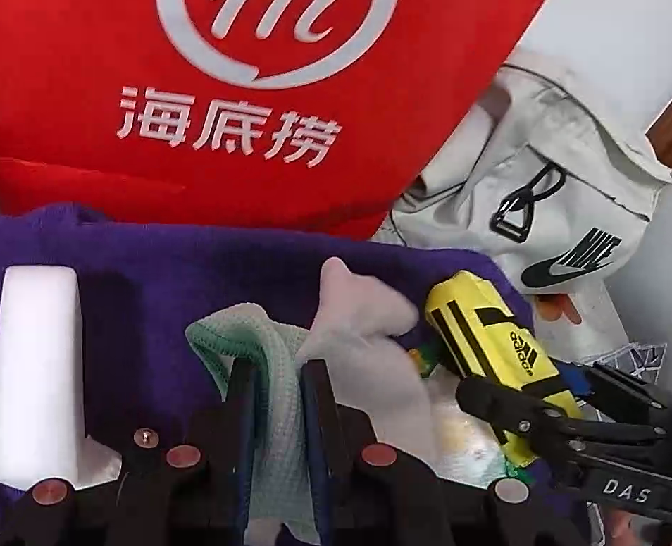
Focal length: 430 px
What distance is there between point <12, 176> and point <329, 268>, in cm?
15.7
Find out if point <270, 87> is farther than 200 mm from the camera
nope
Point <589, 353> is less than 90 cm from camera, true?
yep
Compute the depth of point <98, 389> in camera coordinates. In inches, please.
6.5
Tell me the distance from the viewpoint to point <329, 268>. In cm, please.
16.5
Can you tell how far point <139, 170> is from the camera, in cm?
17.9
